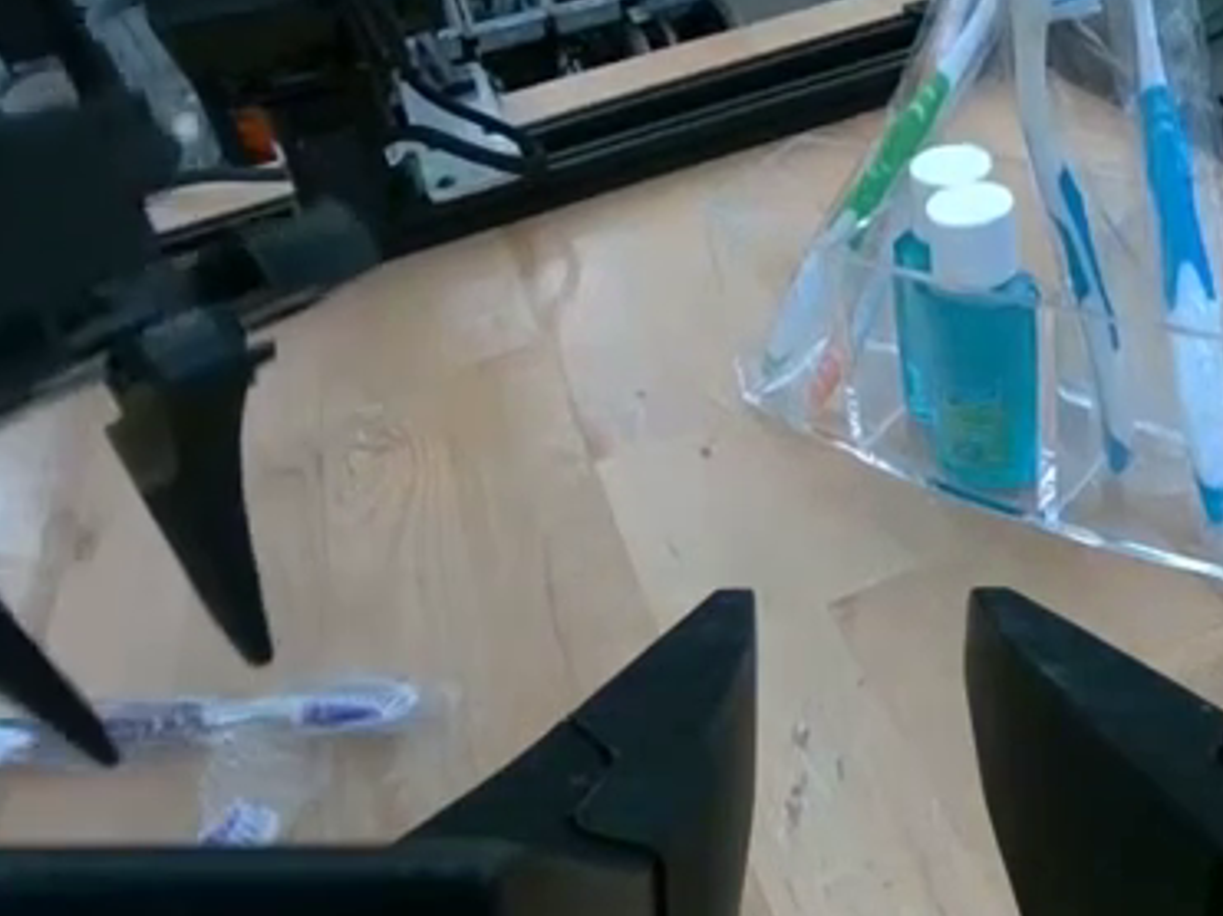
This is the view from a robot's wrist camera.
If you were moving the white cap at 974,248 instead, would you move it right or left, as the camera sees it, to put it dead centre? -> left
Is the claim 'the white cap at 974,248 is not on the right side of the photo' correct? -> no
